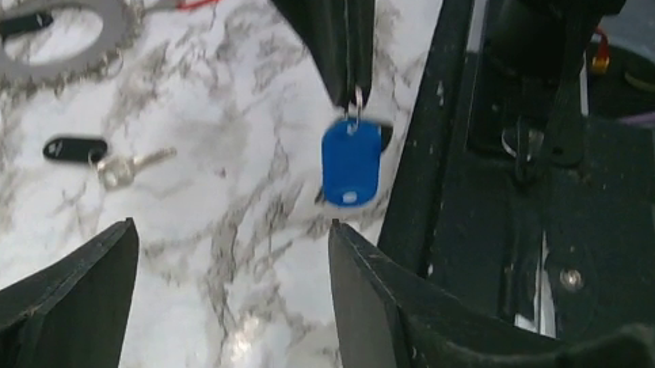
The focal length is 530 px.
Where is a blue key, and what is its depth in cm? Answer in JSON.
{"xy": [351, 150], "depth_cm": 19.4}
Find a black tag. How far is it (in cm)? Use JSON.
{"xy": [68, 150], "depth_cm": 36.7}
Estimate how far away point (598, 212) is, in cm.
31.5
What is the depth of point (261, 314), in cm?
28.7
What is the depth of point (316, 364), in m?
0.27
